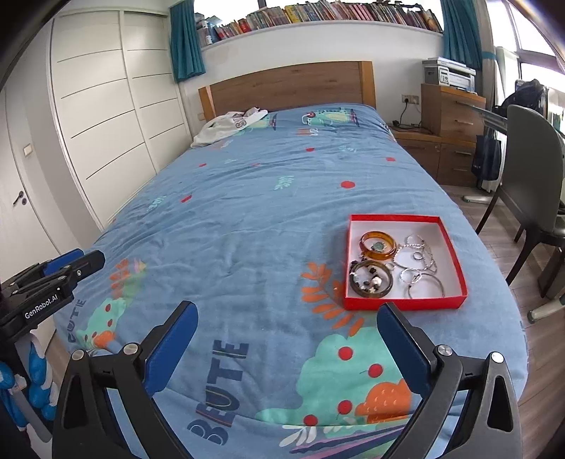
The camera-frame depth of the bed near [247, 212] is 569 mm.
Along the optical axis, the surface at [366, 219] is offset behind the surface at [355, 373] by 199 mm.
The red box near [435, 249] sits 362 mm from the camera.
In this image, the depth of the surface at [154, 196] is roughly 833 mm.
